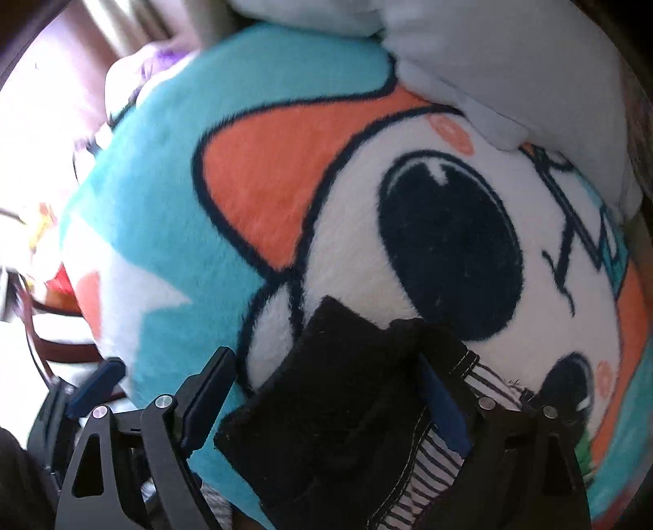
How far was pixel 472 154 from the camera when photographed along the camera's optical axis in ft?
0.383

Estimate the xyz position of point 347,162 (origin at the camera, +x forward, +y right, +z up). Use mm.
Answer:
(118, 12, 61)

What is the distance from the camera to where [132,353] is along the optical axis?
0.116 metres

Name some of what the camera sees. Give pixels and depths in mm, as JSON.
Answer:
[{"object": "fleece blanket", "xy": [171, 228], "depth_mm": 119}, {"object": "pants", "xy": [326, 407], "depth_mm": 93}]

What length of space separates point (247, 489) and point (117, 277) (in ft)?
0.503

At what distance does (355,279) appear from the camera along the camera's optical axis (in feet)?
0.364

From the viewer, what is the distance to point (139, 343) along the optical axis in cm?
11.6

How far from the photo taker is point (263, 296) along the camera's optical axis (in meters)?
0.112

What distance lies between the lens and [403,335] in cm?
9.9

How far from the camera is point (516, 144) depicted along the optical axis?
111mm

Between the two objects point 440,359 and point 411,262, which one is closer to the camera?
point 440,359

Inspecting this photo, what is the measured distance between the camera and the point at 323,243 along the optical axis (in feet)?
0.371

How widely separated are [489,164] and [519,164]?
0.097ft

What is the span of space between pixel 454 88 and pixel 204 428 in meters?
0.221

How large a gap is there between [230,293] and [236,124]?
0.101 meters

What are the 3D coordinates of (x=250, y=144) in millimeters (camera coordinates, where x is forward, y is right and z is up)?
(121, -41, 75)

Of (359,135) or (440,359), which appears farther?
(359,135)
